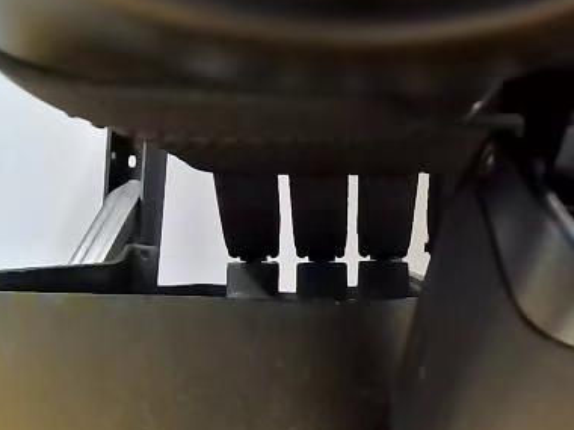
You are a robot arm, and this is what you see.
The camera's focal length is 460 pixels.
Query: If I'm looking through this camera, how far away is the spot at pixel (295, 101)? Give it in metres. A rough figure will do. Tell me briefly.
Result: 0.07 m.
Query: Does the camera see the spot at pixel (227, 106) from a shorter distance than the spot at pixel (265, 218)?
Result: yes
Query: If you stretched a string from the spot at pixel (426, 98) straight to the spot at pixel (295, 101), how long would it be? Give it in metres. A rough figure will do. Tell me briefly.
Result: Straight line: 0.02 m.
